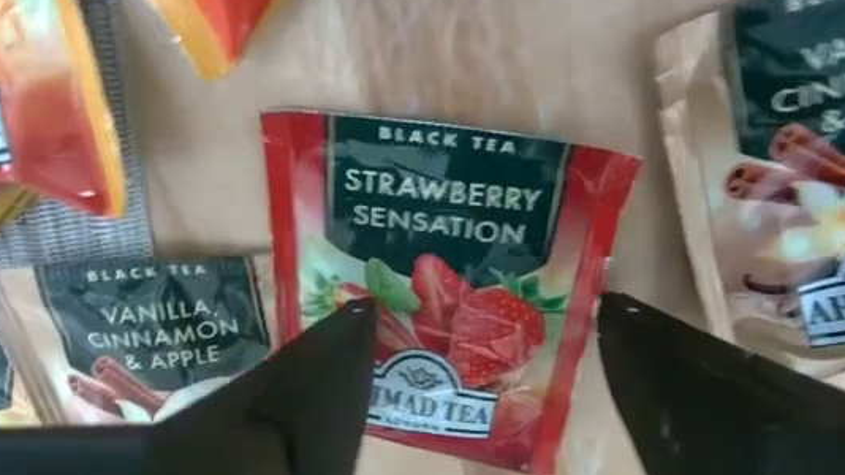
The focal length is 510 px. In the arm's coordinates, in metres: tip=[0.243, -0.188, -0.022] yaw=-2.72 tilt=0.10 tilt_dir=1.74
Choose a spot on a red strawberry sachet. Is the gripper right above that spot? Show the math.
Red strawberry sachet: at (448, 284)
Going straight down, the gripper lands at: (483, 307)
Gap right in the image: about -0.008 m
Gap up in the image: about 0.014 m
Image right, in the arm's axes = (cos(yaw), sin(yaw)) = (cos(-2.72), sin(-2.72)) = (-0.912, -0.409)
Image up, in the arm's axes = (-sin(yaw), cos(yaw)) = (0.409, -0.912)
Move = gap right * image right + gap up * image up = -0.008 * (-0.912, -0.409) + 0.014 * (0.409, -0.912) = (0.013, -0.009) m
New position = tip + move = (0.243, -0.188) + (0.013, -0.009) = (0.256, -0.197) m
Distance to move = sqrt(0.013^2 + (-0.009)^2) = 0.016 m
Lined up (within 0.02 m)? 0.016 < 0.02, so yes
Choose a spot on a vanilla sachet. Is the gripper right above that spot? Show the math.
Vanilla sachet: at (140, 334)
Going straight down, the gripper lands at: (483, 307)
Gap right in the image: about -0.069 m
Gap up in the image: about 0.001 m
Image right, in the arm's axes = (cos(yaw), sin(yaw)) = (cos(-2.72), sin(-2.72)) = (-0.912, -0.409)
Image up, in the arm's axes = (-sin(yaw), cos(yaw)) = (0.409, -0.912)
Move = gap right * image right + gap up * image up = -0.069 * (-0.912, -0.409) + 0.001 * (0.409, -0.912) = (0.063, 0.027) m
New position = tip + move = (0.243, -0.188) + (0.063, 0.027) = (0.306, -0.161) m
Distance to move = sqrt(0.063^2 + 0.027^2) = 0.069 m
Lined up (within 0.02 m)? 0.069 >= 0.02, so no
